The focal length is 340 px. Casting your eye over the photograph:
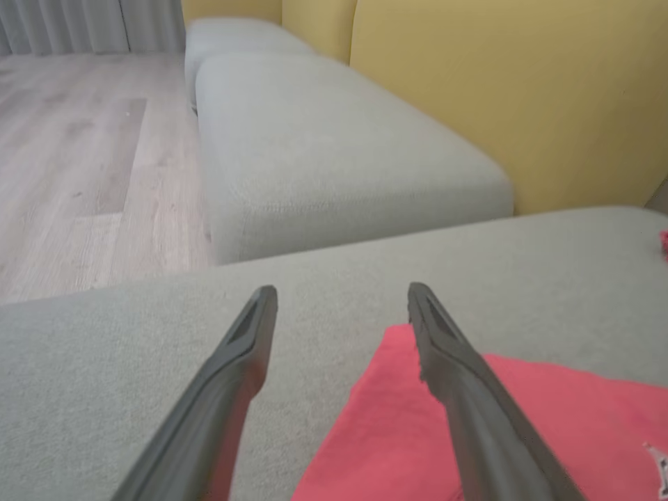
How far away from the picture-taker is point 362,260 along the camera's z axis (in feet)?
1.19

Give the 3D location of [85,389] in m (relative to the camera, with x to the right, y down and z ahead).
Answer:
(-0.168, 0.094, 0.223)

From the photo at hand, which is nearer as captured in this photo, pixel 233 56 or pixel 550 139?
pixel 550 139

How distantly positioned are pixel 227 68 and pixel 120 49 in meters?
2.67

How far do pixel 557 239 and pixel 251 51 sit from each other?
139.7cm

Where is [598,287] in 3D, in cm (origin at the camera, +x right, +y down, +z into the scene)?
(27.4, 3.8, 33.8)

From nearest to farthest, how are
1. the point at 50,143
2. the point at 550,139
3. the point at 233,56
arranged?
the point at 550,139, the point at 233,56, the point at 50,143

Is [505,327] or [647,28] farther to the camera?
[647,28]

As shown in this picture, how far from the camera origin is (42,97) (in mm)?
1888

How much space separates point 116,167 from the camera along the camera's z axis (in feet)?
4.20

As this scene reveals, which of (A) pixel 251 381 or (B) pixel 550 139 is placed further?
(B) pixel 550 139

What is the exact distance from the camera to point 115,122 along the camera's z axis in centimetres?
165.2

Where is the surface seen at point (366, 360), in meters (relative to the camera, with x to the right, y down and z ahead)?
(0.024, 0.082, 0.250)

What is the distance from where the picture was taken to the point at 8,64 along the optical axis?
2.47m

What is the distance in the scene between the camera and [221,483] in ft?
0.20

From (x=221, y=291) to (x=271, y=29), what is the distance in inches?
82.19

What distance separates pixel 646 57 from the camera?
1.635 ft

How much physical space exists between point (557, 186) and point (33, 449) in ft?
2.62

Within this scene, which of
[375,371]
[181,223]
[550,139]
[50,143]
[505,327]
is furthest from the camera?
[50,143]

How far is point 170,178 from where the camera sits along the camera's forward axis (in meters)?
1.25

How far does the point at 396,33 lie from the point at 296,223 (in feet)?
2.95

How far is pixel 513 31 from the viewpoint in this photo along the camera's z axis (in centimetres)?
68.3

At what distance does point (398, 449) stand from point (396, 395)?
24mm
